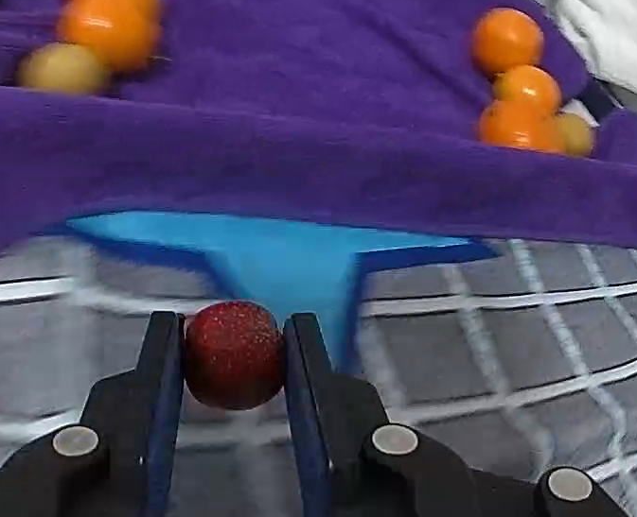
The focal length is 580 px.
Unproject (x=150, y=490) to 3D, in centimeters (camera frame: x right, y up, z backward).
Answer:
(-2.2, -3.3, -7.6)

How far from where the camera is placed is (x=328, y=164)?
0.176m

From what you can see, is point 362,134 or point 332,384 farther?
point 362,134

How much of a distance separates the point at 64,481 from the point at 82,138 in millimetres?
100

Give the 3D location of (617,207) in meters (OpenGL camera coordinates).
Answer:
(0.141, 0.019, -0.247)

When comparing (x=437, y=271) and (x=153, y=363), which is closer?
(x=153, y=363)

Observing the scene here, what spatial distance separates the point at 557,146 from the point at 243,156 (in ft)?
0.494

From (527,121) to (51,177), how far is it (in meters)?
0.193

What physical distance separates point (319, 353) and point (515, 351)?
11.4 centimetres

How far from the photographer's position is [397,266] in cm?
20.0

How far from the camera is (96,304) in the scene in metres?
0.147

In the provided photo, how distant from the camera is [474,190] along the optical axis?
0.675ft

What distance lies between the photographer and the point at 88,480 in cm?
7.3

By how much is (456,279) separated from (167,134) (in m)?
0.115

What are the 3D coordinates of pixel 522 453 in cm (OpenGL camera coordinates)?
(6.5, -6.1, -16.7)

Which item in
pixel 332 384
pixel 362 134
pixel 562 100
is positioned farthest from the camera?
pixel 562 100

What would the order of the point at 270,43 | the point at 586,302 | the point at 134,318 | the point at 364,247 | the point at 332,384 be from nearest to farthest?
the point at 332,384 → the point at 134,318 → the point at 364,247 → the point at 586,302 → the point at 270,43

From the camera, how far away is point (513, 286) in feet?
0.712

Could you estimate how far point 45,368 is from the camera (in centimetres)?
12.9

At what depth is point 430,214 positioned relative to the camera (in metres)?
0.206

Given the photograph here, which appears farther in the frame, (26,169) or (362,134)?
(362,134)

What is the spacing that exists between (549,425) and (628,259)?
0.409 feet

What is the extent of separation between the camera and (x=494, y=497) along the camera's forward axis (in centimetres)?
7.7
